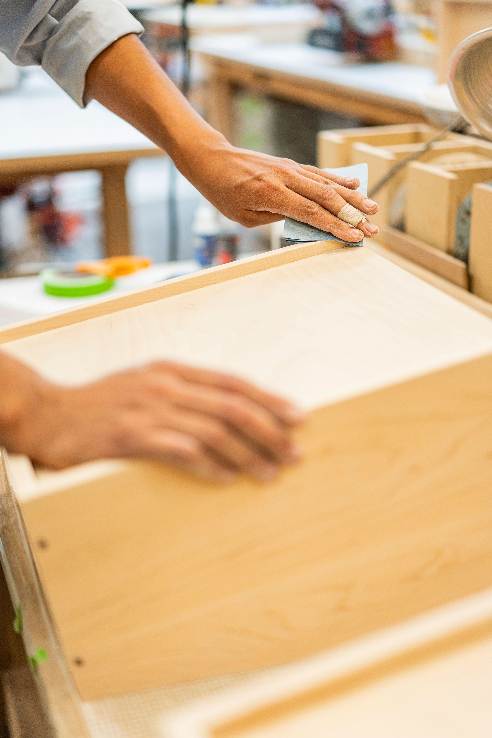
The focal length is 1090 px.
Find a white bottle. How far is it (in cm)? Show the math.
Location: (205, 233)
Opposite edges: (204, 266), (206, 202)
Size in the image = sqrt((206 - 204)^2 + (266 - 202)^2) = 64 px
Actual size: about 10.5 cm
Distance = focal length * actual size / size in the image = 1090 * 10.5 / 64 = 178.8 cm
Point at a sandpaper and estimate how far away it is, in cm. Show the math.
Location: (316, 233)
Opposite edges: (296, 243), (366, 164)
Size in the image = sqrt((366 - 296)^2 + (243 - 164)^2) = 106 px
Actual size: about 11.3 cm
Distance = focal length * actual size / size in the image = 1090 * 11.3 / 106 = 116.2 cm
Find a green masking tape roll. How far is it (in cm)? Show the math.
Location: (74, 283)
Opposite edges: (41, 281), (112, 285)
Size in the image = sqrt((112 - 41)^2 + (285 - 281)^2) = 71 px
Actual size: about 10.8 cm
Distance = focal length * actual size / size in the image = 1090 * 10.8 / 71 = 165.8 cm
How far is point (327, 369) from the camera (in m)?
0.930
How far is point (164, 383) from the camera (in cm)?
86.6
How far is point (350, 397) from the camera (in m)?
0.872
